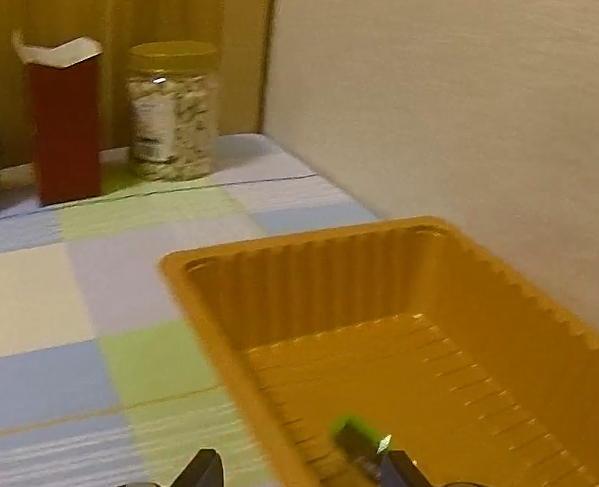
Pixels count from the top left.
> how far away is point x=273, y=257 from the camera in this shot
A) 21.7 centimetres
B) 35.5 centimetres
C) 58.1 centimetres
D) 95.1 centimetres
B) 35.5 centimetres
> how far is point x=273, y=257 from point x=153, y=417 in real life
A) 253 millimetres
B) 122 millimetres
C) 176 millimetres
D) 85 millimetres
B) 122 millimetres
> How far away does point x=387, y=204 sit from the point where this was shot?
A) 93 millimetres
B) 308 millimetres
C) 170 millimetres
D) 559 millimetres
D) 559 millimetres
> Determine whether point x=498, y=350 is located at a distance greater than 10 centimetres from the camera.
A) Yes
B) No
A) Yes
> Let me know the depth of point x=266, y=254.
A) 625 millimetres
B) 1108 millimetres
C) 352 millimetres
C) 352 millimetres
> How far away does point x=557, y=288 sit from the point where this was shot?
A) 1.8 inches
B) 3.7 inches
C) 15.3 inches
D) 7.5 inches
C) 15.3 inches
